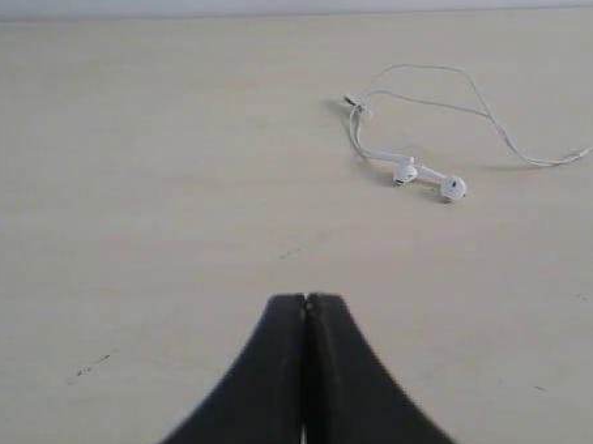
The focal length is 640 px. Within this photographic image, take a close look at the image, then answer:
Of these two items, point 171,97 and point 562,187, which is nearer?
point 562,187

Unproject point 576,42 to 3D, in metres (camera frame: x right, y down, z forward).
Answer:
(0.264, -0.169, 0.595)

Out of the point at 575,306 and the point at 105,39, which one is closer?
the point at 575,306

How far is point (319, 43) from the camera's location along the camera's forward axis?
61.0 cm

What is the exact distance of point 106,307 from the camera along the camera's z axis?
0.362m

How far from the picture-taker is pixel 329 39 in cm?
61.7

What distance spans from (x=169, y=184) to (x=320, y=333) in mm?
359

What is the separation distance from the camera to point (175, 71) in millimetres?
577

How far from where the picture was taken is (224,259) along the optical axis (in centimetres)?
38.7

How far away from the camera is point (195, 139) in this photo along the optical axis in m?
0.488

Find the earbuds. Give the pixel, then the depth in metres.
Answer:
(452, 188), 0.425 metres

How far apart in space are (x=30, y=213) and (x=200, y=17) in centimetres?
33.0

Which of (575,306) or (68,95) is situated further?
(68,95)

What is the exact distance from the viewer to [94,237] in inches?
16.01

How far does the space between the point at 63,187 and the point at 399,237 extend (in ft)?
0.760

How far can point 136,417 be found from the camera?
0.310 meters

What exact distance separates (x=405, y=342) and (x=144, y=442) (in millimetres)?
134

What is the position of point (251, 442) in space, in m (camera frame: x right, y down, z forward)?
(-0.005, 0.024, 0.073)
